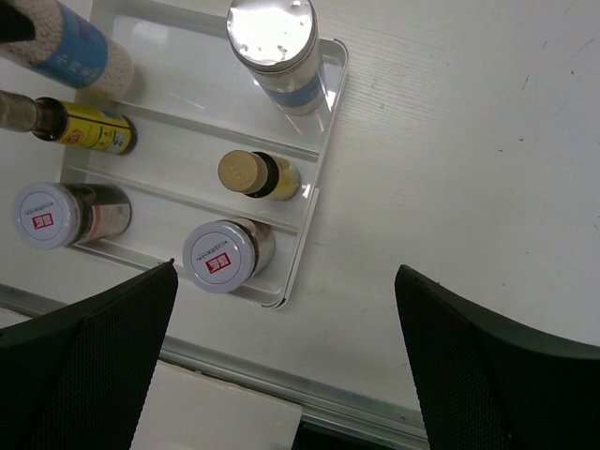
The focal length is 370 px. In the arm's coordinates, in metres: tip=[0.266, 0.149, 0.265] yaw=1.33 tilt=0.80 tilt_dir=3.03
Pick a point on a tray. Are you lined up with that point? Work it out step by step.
Tray: pixel (194, 103)
Going straight down, the gripper lands at: (325, 224)
Error right in the image ≈ -0.143 m
Error up in the image ≈ 0.129 m
Image right, in the arm's axes = (cos(yaw), sin(yaw)) = (cos(1.33), sin(1.33)) = (0.238, 0.971)
Image up, in the arm's axes = (-sin(yaw), cos(yaw)) = (-0.971, 0.238)
Move = error right × image right + error up × image up = -0.143 × (0.238, 0.971) + 0.129 × (-0.971, 0.238) = (-0.159, -0.108) m
Goal = tip + move = (0.266, 0.149) + (-0.159, -0.108) = (0.107, 0.041) m
Distance to move = √((-0.159)² + (-0.108)²) = 0.192 m
Lined up (within 0.02 m)? 0.192 ≥ 0.02, so no
